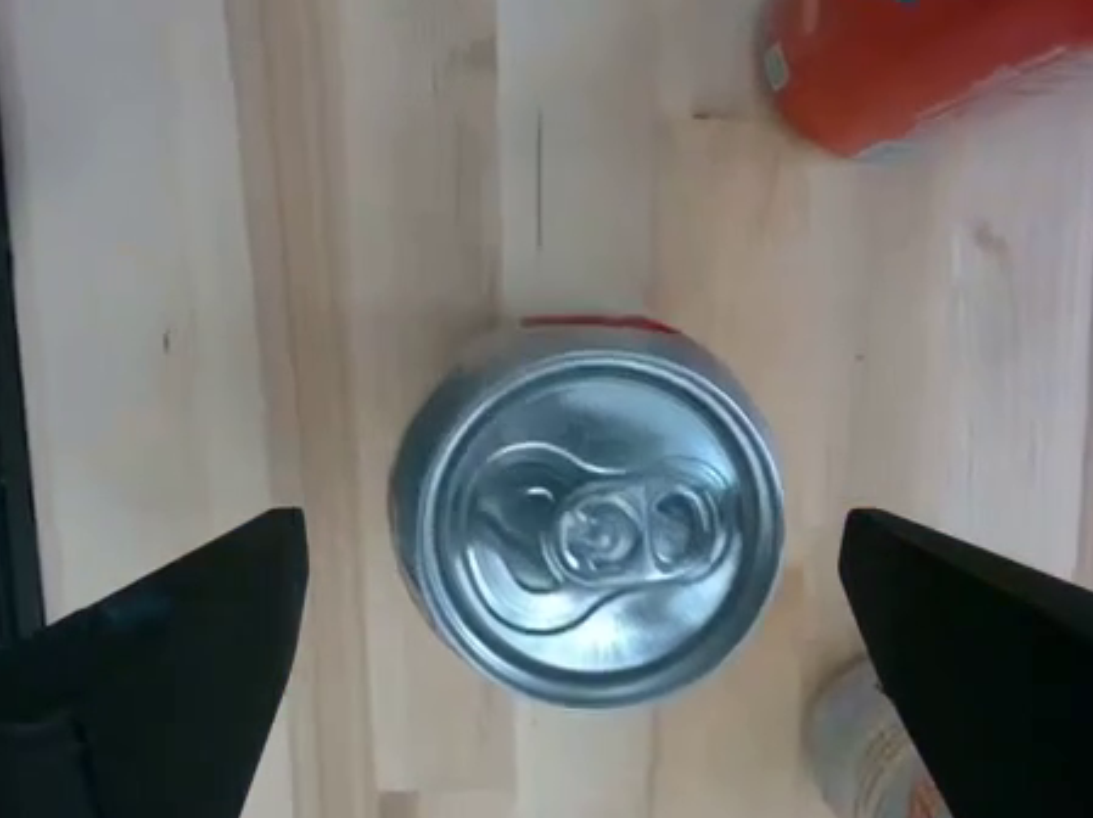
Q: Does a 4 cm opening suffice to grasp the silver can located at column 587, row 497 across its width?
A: no
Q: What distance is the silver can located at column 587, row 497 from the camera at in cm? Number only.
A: 11.6
